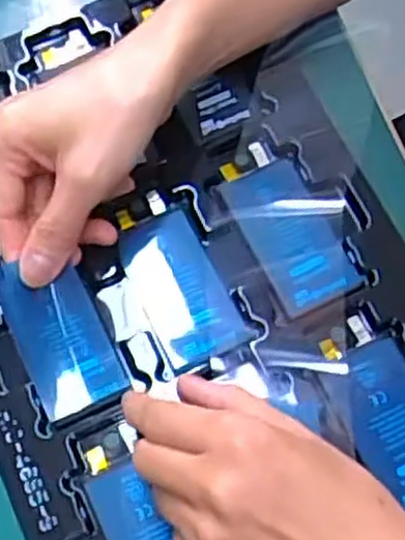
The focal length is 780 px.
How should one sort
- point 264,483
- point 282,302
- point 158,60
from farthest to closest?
point 282,302 > point 158,60 > point 264,483

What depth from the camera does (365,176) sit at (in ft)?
1.31

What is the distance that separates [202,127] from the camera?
42.9 cm

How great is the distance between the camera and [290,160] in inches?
16.57

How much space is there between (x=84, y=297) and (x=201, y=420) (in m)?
0.10

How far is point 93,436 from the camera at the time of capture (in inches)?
14.94

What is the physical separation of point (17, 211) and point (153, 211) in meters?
0.08

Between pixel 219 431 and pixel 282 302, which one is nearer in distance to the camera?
pixel 219 431

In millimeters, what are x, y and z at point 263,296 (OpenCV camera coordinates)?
(31, 13, 396)

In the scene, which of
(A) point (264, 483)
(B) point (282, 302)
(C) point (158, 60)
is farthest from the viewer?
(B) point (282, 302)

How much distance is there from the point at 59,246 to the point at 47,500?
118mm

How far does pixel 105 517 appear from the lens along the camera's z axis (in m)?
0.37

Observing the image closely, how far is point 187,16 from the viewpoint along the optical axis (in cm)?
36.5

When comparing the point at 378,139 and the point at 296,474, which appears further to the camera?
the point at 378,139

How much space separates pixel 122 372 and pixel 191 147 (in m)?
0.13

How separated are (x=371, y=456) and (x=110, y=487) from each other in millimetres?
125

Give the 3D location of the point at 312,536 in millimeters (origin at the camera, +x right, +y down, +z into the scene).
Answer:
(43, 104, 307)

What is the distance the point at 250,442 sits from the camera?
12.21 inches

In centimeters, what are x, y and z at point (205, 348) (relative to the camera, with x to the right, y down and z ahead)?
(0.1, 3.9, 38.9)

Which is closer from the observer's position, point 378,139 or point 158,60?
point 158,60

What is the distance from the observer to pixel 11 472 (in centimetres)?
36.5

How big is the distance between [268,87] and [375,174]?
0.07 m

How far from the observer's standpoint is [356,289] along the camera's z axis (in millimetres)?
397
